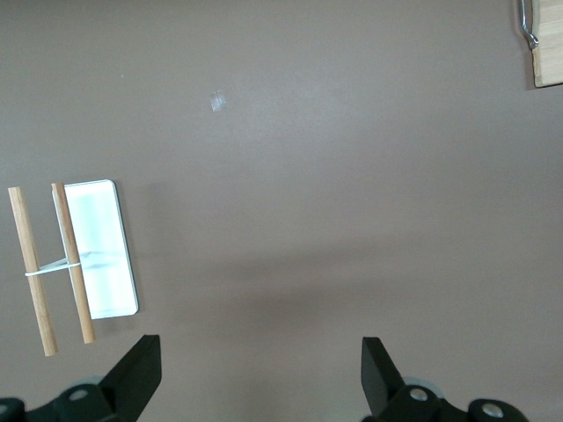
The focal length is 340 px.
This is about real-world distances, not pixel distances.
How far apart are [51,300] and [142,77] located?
0.429 meters

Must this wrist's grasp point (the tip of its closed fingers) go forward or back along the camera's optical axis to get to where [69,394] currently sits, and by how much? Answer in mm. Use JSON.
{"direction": "back", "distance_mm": 62}

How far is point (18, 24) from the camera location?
0.554 meters

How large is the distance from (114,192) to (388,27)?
1.736 feet

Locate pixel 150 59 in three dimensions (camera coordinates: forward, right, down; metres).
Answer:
(0.556, -0.219, -0.256)

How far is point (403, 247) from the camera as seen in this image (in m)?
0.586

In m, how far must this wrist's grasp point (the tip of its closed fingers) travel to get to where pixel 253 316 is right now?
0.461

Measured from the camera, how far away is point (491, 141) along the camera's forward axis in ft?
1.839

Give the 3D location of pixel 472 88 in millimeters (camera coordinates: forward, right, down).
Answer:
(550, 307, -206)

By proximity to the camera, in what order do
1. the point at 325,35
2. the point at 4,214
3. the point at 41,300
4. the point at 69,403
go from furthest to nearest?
the point at 4,214 > the point at 325,35 > the point at 41,300 > the point at 69,403

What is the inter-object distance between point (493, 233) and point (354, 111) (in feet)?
1.043

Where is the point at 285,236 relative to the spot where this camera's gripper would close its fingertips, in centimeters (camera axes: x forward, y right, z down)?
(42.4, 1.2, -2.4)

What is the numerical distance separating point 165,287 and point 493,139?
614 mm

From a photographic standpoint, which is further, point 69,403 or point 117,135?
point 117,135

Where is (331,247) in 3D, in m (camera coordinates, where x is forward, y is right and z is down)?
(0.589, 0.081, 0.056)

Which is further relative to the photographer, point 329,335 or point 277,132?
point 329,335

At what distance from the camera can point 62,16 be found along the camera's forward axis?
0.551 meters

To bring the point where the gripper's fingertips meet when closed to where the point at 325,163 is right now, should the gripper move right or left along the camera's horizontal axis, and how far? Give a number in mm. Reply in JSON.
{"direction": "right", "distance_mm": 78}

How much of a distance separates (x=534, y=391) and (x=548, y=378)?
34mm

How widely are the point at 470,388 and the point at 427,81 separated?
54.8cm

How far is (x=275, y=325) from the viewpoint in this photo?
60.9cm

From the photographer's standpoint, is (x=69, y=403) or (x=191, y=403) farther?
(x=191, y=403)

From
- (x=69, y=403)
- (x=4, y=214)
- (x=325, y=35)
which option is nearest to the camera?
(x=69, y=403)

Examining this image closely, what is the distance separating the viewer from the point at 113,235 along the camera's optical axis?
0.592m

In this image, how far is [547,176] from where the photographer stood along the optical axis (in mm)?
565

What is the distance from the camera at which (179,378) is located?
627mm

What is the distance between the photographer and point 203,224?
1.931 ft
